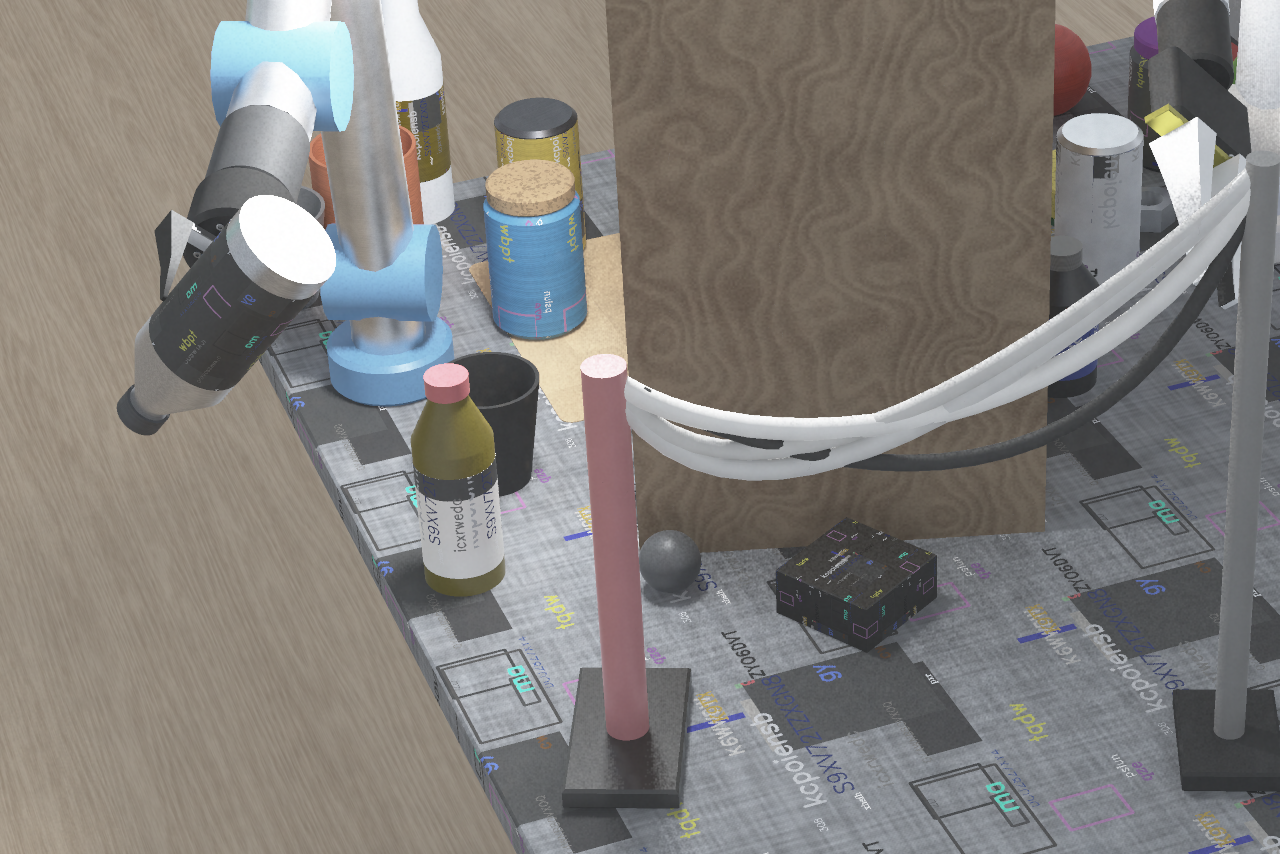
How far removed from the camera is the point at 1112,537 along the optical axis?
222.6 cm

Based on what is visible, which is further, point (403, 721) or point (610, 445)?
point (403, 721)

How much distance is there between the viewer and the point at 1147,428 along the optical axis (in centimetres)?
233.9

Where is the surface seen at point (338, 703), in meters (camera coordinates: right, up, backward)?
(-0.295, -0.271, -3.157)

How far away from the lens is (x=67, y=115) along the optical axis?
167.89 inches

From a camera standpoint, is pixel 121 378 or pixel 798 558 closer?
pixel 798 558

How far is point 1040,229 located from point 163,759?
130.3cm

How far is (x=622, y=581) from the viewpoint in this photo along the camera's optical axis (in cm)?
197.3

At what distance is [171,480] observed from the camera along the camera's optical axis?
11.510ft

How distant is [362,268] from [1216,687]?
2.389 feet

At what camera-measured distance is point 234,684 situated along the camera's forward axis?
319.1cm

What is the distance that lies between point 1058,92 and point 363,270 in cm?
67.3

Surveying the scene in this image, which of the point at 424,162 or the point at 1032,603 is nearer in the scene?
the point at 1032,603

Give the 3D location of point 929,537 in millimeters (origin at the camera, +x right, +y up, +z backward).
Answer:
(201, -77, -2235)

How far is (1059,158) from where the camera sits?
2472 mm

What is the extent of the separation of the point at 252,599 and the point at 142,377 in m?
1.41

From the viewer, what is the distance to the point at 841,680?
2105 millimetres
